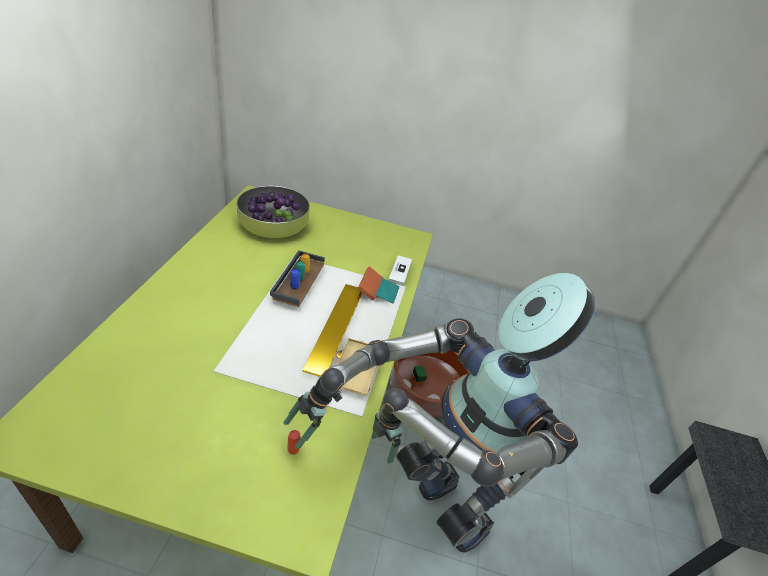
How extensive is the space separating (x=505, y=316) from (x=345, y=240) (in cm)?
122.8

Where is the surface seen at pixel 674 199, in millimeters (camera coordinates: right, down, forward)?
(1776, -541, 2895)

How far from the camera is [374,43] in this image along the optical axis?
2.766 metres

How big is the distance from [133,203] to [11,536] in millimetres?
1646

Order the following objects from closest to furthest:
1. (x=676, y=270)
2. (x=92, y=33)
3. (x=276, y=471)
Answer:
(x=276, y=471)
(x=92, y=33)
(x=676, y=270)

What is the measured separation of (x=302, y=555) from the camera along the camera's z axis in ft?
4.231

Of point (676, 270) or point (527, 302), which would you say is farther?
point (676, 270)

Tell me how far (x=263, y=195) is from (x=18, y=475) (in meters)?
1.564

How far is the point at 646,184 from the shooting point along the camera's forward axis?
288.1 centimetres

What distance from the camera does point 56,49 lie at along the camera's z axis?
1.918 metres

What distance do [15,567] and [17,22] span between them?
6.633 ft

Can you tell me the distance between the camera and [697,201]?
2870 mm

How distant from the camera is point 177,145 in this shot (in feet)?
9.507

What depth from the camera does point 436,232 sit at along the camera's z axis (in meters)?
3.431

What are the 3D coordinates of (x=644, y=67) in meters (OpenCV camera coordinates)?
(1.387, -1.174, 2.522)

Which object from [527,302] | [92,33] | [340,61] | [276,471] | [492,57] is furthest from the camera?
[340,61]

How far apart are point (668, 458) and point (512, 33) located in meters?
2.481

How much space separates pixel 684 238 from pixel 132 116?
10.894ft

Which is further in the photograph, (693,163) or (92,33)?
(693,163)

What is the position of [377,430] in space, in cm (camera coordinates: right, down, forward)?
(-1.8, 39.9, 132.8)

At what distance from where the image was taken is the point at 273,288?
1998mm

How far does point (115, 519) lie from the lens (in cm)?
195.5

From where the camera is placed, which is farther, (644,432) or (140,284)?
(140,284)
